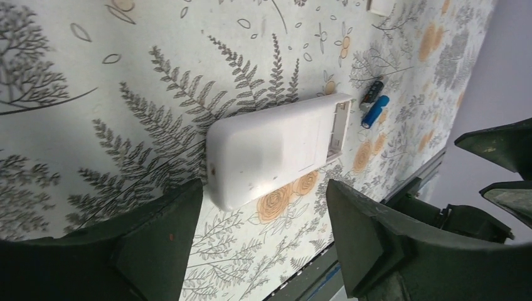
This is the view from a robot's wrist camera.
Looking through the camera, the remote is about 6in away.
